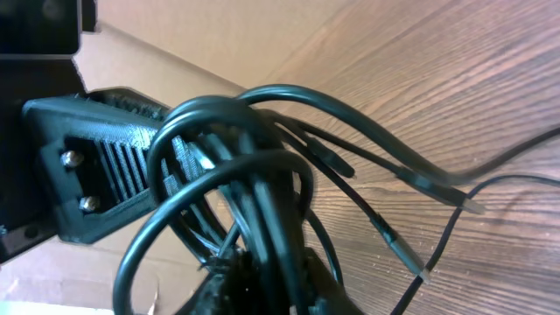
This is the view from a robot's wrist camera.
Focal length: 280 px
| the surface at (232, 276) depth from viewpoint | 6.9 centimetres. |
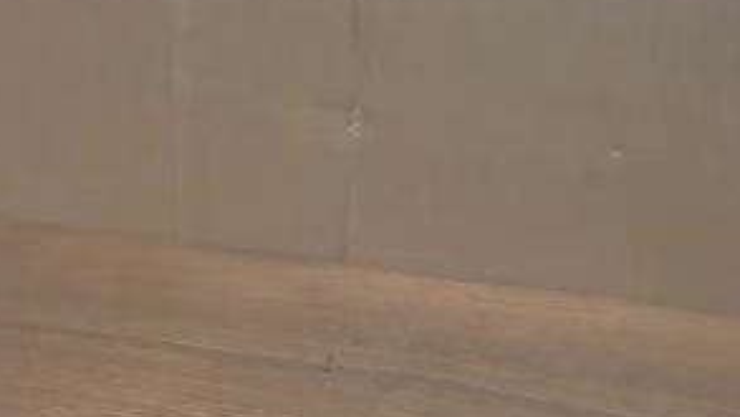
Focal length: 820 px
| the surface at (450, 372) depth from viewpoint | 50.1 centimetres. |
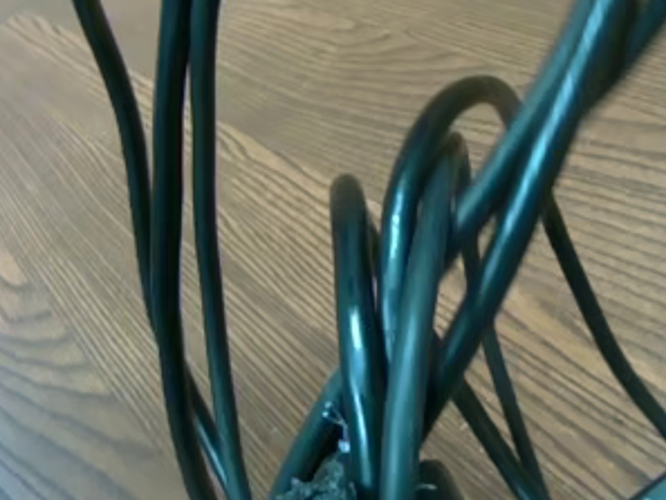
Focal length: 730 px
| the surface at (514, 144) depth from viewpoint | 8.6 centimetres. |
